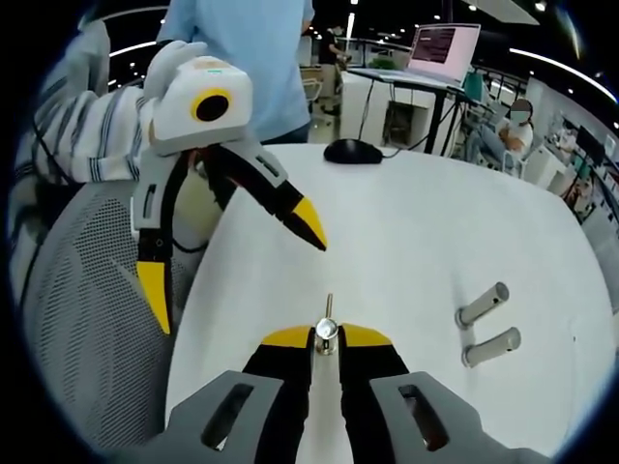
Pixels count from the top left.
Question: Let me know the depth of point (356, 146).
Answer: 34.5 centimeters

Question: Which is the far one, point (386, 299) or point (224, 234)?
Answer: Point (224, 234)

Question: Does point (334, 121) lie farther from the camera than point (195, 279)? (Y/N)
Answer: Y

